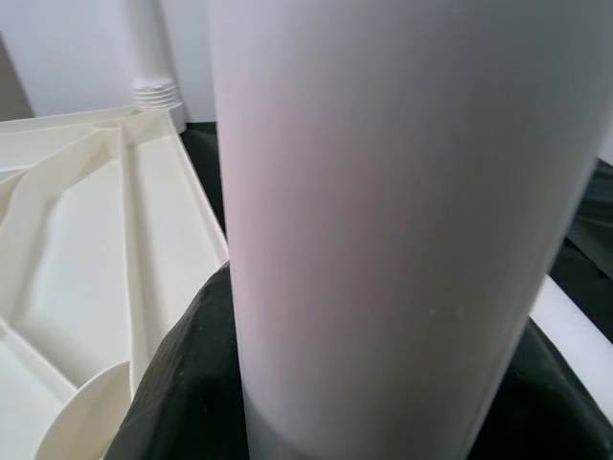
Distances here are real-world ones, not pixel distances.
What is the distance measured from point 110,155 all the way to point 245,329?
15.41 inches

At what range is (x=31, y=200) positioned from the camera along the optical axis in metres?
0.32

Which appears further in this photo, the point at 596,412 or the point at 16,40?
the point at 16,40

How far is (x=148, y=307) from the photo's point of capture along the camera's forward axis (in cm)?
18.6

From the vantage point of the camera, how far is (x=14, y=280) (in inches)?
9.02

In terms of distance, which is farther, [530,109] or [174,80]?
[174,80]

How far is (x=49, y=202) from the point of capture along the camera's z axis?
0.32m

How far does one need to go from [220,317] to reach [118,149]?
0.39 m

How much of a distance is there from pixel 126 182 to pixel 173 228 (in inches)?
4.29

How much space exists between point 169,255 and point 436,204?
196mm

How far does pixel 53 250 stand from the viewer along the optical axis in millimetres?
254

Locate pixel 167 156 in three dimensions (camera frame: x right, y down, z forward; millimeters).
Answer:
(-124, -63, 347)

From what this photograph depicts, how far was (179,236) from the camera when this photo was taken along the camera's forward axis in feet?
0.77

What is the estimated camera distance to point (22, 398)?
0.15 m

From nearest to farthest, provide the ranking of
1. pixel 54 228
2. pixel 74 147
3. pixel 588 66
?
pixel 588 66 → pixel 54 228 → pixel 74 147

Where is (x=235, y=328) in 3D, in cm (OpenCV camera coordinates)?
(-1.1, 1.6, 6.2)

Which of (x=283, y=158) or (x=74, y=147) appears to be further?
(x=74, y=147)

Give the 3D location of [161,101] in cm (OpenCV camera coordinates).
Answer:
(-16.8, -14.7, 45.1)

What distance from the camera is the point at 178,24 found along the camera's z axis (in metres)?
0.44

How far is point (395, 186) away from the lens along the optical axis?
4.8cm

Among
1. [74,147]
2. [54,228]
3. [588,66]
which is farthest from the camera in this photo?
[74,147]

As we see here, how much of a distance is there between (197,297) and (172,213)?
207 mm
